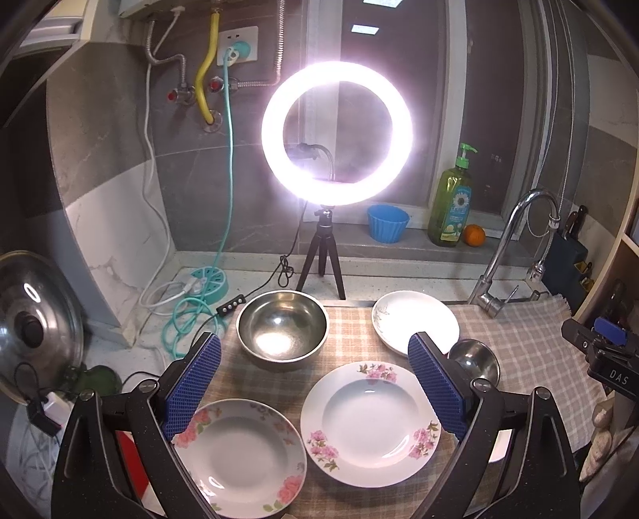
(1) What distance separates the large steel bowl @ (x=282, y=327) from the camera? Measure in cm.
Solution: Approximately 41.1 cm.
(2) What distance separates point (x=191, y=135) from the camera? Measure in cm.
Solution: Approximately 44.5 cm.
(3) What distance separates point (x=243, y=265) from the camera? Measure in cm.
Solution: Approximately 63.5 cm.
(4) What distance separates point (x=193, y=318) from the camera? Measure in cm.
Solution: Approximately 47.6 cm.
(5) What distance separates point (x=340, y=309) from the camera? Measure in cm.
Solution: Approximately 50.4 cm.
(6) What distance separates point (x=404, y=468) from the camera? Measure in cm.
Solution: Approximately 22.6 cm.
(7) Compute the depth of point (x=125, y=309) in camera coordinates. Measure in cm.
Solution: 41.0 cm.
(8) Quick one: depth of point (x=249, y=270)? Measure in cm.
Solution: Depth: 64.1 cm.
